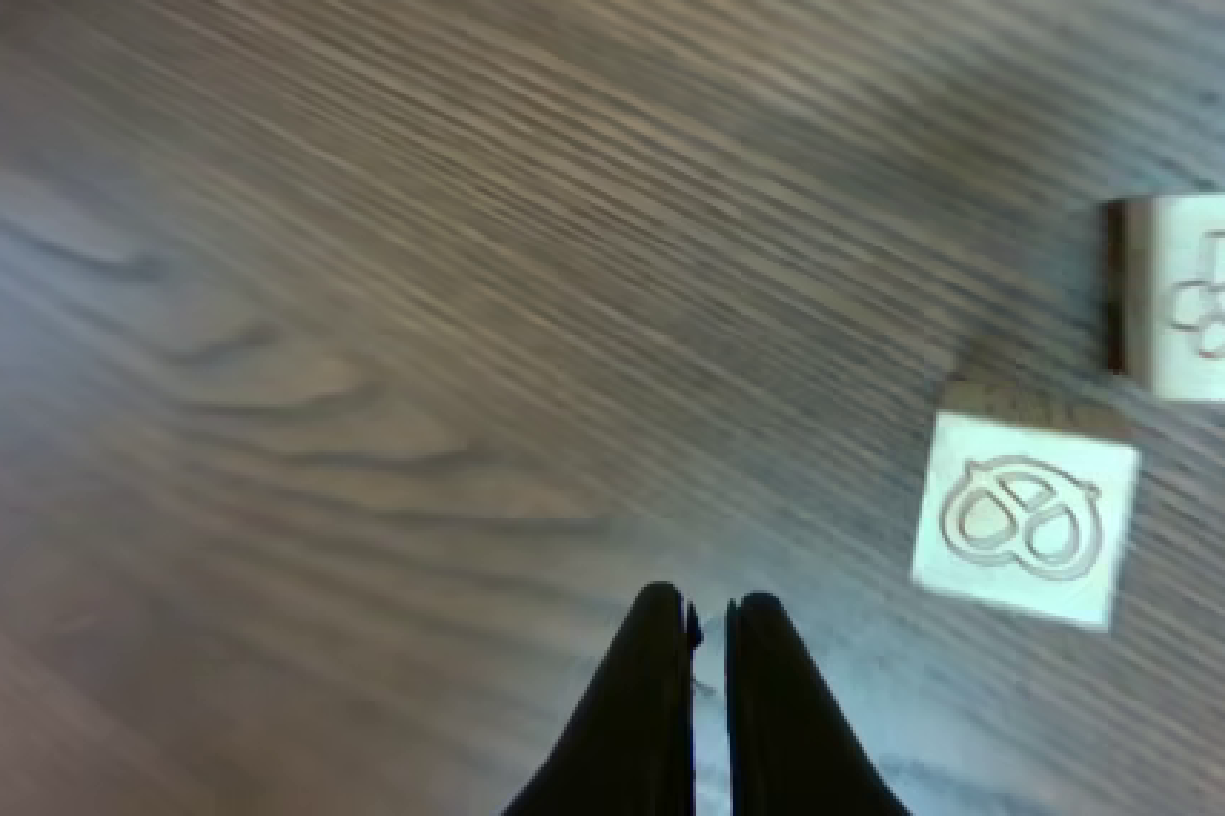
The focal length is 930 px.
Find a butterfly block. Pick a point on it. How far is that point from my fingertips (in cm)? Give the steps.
Where the fingertips would meet: at (731, 637), depth ≈ 9.5 cm
Butterfly block: at (1031, 470), depth ≈ 14.0 cm
Forward = object depth - fingertip depth = 14.0 - 9.5 = 4.5 cm
Right of the fingertips ≈ 4.5 cm
Down from the fingertips ≈ -0.9 cm
Straight-line distance = √(forward² + right² + down²) = √(4.5² + 4.5² + (-0.9)²) = 6.4 cm
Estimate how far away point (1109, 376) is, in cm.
16.4
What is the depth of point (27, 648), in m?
0.246
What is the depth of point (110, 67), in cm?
22.4
